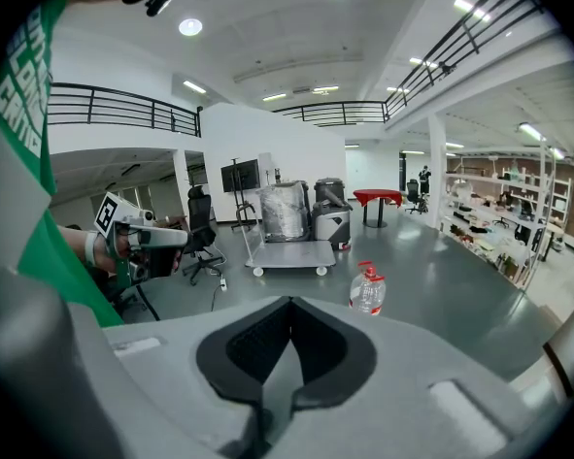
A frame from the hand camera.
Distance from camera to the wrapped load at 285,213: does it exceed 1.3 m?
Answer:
Yes
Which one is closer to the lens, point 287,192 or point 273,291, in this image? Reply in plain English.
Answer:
Weighing point 287,192 against point 273,291 for camera distance, the nearer is point 273,291.
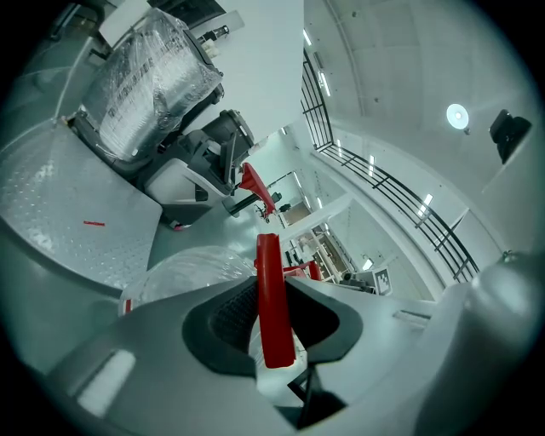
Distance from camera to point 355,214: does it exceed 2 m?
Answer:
Yes
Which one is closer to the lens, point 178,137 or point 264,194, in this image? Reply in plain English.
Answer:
Weighing point 178,137 against point 264,194 for camera distance, the nearer is point 178,137.
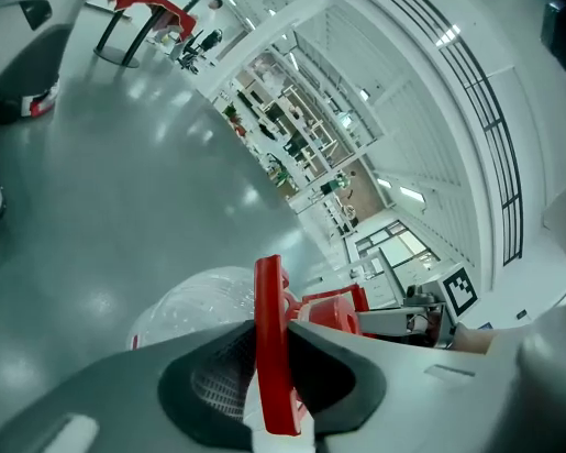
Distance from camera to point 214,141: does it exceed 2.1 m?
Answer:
No
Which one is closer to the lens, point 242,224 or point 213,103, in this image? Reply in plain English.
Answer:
Weighing point 242,224 against point 213,103 for camera distance, the nearer is point 242,224.
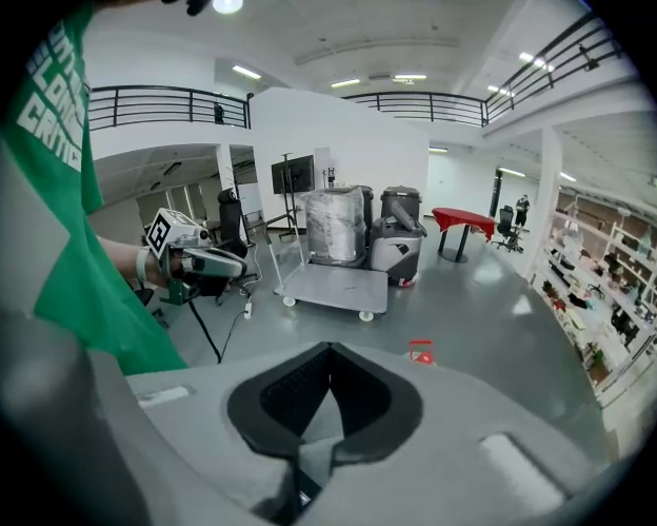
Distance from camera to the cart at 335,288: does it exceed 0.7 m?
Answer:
Yes
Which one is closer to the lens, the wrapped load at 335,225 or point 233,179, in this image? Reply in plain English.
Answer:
Weighing the wrapped load at 335,225 against point 233,179 for camera distance, the nearer is the wrapped load at 335,225.
